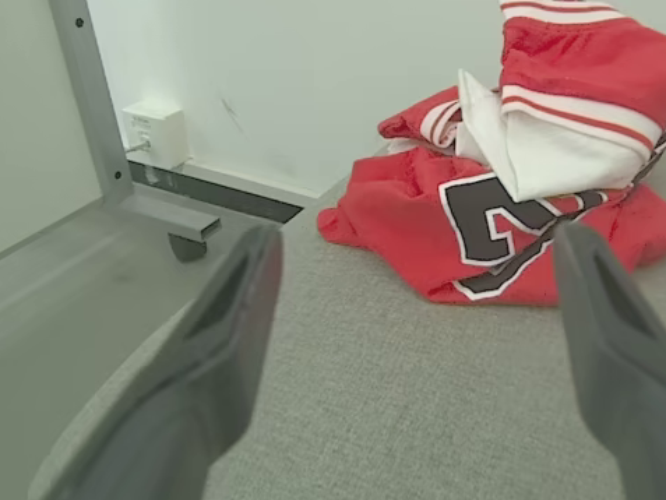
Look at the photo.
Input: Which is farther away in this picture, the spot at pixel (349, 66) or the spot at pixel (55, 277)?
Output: The spot at pixel (55, 277)
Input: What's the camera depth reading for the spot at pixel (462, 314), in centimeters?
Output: 31.9 cm
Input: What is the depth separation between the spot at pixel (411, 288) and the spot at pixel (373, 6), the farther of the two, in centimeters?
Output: 47.1 cm
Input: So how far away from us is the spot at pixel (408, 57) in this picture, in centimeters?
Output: 82.0 cm
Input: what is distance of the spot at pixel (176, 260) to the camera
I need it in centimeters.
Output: 104.1 cm
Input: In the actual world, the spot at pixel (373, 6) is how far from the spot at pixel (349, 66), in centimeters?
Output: 8.8 cm
